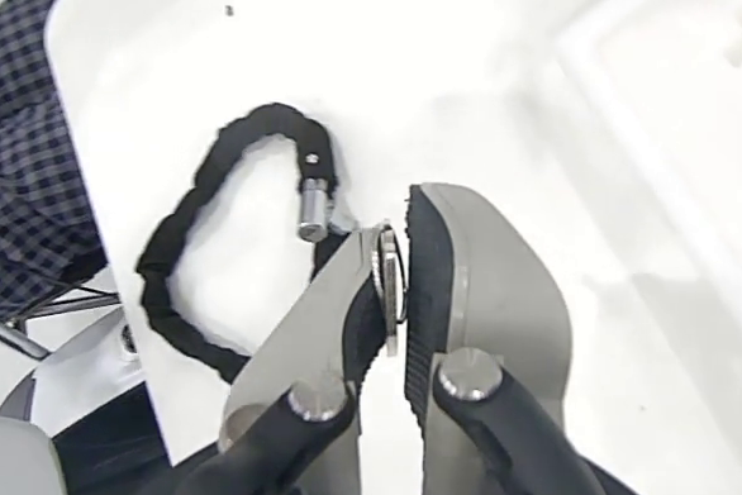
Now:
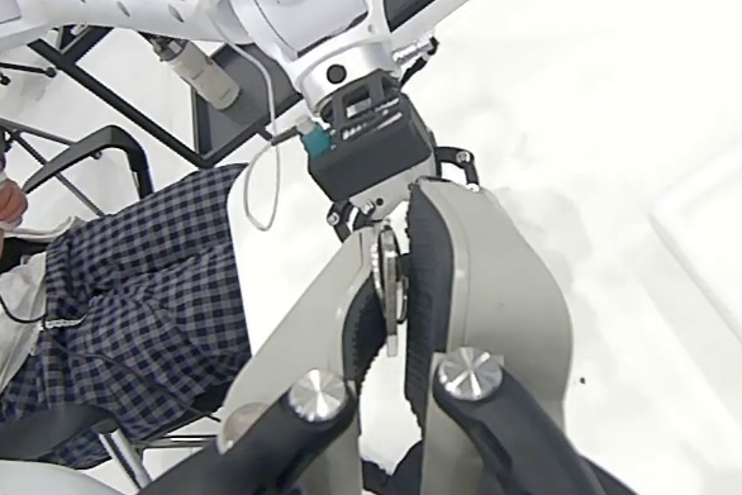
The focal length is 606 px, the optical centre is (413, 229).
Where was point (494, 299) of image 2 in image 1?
moved
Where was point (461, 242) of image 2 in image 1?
moved
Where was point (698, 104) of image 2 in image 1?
out of view
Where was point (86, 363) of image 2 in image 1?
out of view
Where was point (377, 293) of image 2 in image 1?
on the gripper
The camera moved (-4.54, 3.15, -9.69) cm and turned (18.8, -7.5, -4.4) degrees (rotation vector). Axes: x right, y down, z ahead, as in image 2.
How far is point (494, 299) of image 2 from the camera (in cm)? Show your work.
Match in image 1: it moved, so can't triangulate
Estimated depth ~ 9.9 cm
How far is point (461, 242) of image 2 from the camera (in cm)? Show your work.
Match in image 1: it moved, so can't triangulate
Estimated depth ~ 10.3 cm
